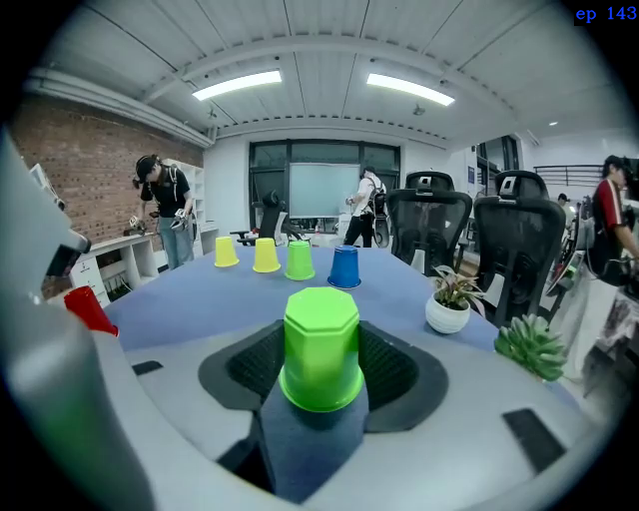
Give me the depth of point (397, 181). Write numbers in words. three hundred nineteen centimetres
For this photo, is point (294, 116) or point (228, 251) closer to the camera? point (228, 251)
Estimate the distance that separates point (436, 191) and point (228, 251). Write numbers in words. ninety-eight centimetres
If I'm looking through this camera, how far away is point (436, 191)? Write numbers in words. sixty-six centimetres
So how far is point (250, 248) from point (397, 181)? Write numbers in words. three hundred seventy-one centimetres
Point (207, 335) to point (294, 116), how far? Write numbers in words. three hundred seventy-two centimetres
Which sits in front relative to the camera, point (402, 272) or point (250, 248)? point (402, 272)
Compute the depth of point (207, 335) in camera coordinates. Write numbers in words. fifteen centimetres
